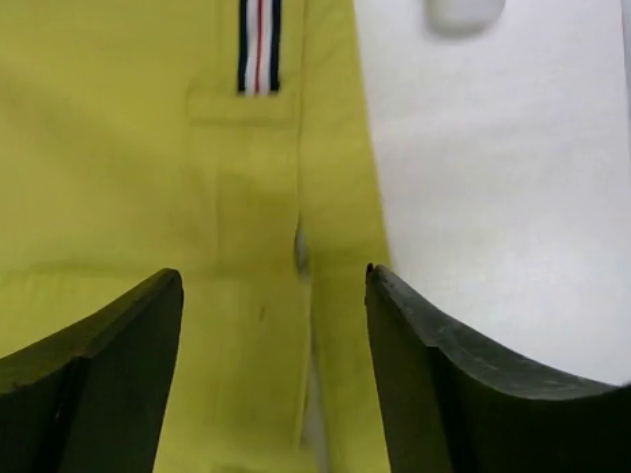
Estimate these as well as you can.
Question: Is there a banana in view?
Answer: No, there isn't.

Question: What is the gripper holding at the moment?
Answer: The gripper doesn't appear to be holding anything, as its black fingers are apart with nothing gripped between them.

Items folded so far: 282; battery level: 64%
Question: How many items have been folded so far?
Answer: 282 items

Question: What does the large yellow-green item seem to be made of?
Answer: Fabric

Question: What's the range from the camera to the spot at [59, 84]?
Answer: 252 millimeters

Question: How far is it from the spot at [59, 84] over to the surface at [78, 146]?
Answer: 31 millimeters

